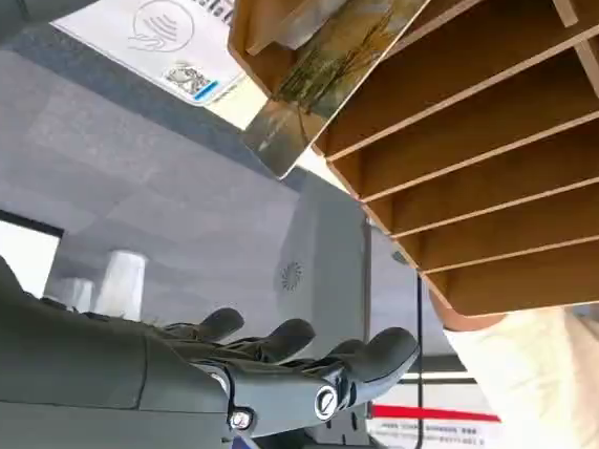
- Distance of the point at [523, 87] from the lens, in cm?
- Roughly 15.6cm.
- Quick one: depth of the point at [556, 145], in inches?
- Approximately 6.5in.
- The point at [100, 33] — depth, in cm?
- Its depth is about 21.2cm.
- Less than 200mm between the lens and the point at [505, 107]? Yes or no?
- yes
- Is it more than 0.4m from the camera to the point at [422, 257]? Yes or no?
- no
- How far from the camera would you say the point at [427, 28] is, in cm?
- Looks like 13.4cm.
